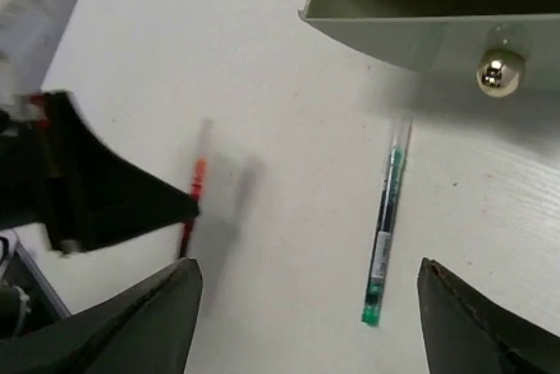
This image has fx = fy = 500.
How far is the green pen near x=402, y=128 to the small metal knob near x=501, y=71?
[A] 6 cm
[B] 11 cm
[C] 19 cm
-> B
What's the distance from my viewpoint to the green pen?
[A] 51 cm
[B] 23 cm
[C] 34 cm
[D] 16 cm
-> C
Before I do anything, I need to know how wide the small metal knob near x=501, y=71 is. A rough figure will do.
-> 2 cm
